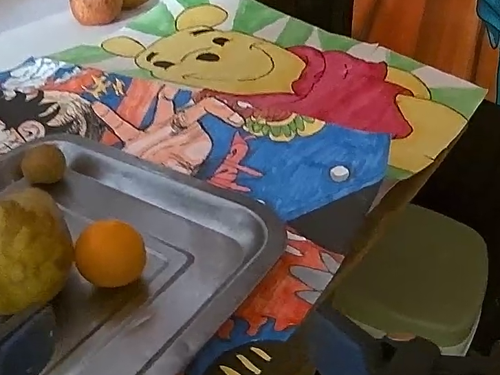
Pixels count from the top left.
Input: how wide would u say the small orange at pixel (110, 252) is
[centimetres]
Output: The small orange at pixel (110, 252): about 3.3 centimetres.
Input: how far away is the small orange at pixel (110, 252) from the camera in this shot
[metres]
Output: Roughly 0.235 metres from the viewpoint.
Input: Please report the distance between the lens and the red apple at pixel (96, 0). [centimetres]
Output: Somewhere near 56.1 centimetres.
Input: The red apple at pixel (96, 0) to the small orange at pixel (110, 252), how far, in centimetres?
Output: That's roughly 41.4 centimetres.
